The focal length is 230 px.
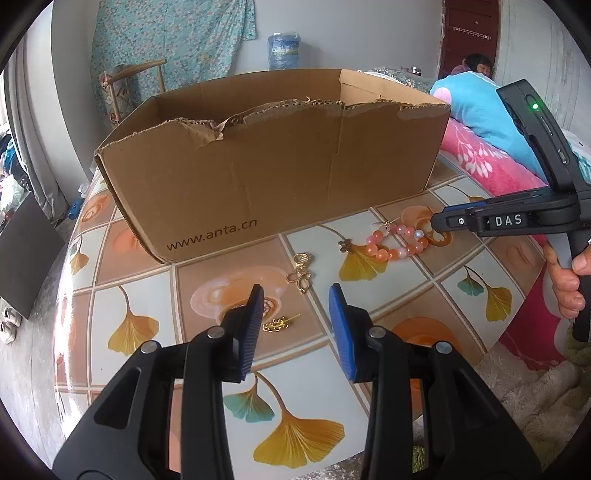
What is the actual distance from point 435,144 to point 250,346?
0.800ft

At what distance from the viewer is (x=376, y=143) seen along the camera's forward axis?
0.167m

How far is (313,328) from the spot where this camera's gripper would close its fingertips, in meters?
0.031

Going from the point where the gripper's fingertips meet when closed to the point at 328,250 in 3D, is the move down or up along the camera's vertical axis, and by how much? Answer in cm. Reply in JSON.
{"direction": "up", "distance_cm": 2.2}

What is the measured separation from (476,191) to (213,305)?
1.142 ft

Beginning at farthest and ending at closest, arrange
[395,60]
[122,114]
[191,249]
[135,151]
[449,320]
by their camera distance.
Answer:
[395,60] > [122,114] > [191,249] > [449,320] > [135,151]

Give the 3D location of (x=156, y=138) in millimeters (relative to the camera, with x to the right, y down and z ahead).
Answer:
(-79, -54, 101)

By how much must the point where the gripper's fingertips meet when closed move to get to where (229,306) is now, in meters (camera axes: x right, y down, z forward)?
(-0.049, 0.016, 0.022)

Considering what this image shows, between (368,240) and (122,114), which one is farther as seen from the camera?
(122,114)

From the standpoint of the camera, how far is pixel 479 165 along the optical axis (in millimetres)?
303

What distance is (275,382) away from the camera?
0.116 m

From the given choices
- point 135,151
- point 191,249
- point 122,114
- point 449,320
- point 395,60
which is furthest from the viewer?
point 395,60

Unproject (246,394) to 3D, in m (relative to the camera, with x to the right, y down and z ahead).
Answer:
(-0.031, 0.096, 0.110)

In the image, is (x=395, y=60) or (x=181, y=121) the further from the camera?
(x=395, y=60)

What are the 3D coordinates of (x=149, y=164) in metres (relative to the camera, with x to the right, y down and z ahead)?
(-0.088, -0.042, 0.110)

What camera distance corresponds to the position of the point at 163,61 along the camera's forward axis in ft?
3.066

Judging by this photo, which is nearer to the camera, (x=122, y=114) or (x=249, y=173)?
(x=249, y=173)

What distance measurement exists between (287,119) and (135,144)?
0.093 m

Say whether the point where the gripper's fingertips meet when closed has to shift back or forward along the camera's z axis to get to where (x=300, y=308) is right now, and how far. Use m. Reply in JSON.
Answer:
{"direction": "forward", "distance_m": 0.022}

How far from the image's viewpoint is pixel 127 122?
0.452ft

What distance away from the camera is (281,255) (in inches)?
7.27

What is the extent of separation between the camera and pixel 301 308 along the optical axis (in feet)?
0.498

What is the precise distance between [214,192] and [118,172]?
0.069m

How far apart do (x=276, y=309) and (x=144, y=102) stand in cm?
26.5

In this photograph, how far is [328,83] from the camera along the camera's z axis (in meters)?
0.311

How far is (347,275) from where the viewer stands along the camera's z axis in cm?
17.1
